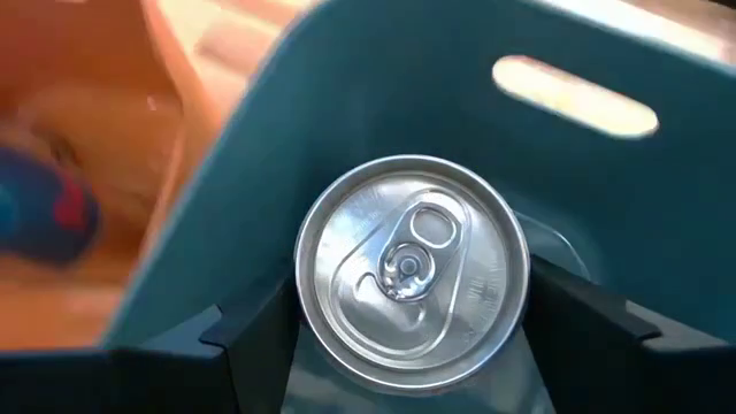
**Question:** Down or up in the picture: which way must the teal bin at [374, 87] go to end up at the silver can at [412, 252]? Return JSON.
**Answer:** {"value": "down"}

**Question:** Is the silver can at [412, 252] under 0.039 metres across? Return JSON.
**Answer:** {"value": false}

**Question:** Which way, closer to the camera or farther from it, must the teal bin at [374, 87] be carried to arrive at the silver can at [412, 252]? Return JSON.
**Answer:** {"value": "closer"}

